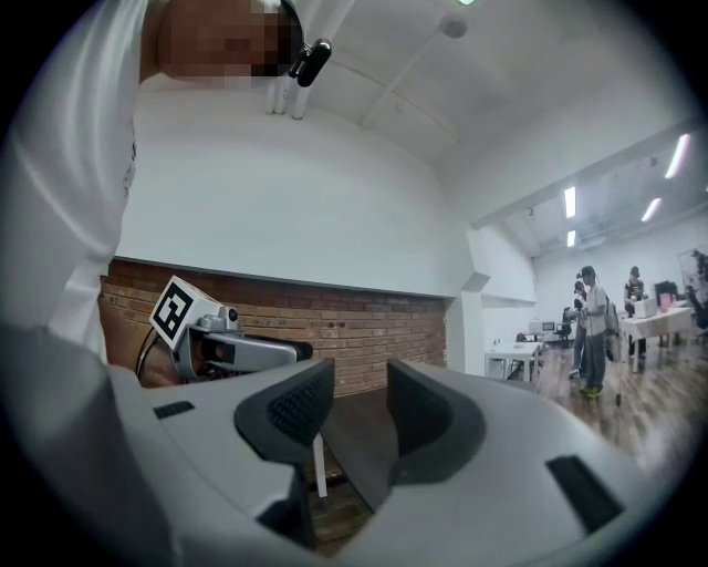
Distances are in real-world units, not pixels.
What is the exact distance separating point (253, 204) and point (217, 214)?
0.200 m

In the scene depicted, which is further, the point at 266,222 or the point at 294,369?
the point at 266,222

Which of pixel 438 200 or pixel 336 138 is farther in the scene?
pixel 438 200

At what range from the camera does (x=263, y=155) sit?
0.850 metres

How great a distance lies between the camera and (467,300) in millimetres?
1396

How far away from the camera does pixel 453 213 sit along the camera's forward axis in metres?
1.592

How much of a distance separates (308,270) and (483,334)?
1.764 m

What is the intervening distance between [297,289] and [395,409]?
36.16 inches

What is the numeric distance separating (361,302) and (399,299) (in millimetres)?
341

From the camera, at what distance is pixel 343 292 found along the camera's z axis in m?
1.060

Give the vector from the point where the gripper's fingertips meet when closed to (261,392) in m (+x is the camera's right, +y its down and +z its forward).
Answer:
(-0.034, -0.005, -0.049)

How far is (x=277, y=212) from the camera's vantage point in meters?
0.830

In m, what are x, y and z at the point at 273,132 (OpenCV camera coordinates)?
(-0.623, -1.077, 0.911)

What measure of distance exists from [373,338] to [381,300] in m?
0.269

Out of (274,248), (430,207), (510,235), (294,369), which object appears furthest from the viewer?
(510,235)

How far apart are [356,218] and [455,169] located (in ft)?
4.876

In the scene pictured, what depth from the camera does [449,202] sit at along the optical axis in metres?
1.637

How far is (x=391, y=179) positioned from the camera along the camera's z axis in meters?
1.330

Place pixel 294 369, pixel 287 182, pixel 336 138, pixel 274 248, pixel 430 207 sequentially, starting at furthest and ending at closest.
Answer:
pixel 430 207 > pixel 336 138 > pixel 287 182 > pixel 274 248 > pixel 294 369

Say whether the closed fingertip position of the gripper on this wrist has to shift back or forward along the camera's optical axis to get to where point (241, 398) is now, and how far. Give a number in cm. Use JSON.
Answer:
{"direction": "back", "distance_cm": 5.7}

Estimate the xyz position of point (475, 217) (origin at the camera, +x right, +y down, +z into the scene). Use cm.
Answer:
(112.4, -59.7, 137.5)

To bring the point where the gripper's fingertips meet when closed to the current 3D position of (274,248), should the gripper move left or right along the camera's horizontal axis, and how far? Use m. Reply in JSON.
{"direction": "left", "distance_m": 0.419}

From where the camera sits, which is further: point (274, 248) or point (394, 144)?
point (394, 144)

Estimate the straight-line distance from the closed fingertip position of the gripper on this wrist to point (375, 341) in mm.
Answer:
1059

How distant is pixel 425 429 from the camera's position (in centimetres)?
6.5

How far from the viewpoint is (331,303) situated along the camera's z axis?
1.007 metres

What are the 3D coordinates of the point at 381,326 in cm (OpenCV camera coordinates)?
(15.6, 32.7, 113.8)
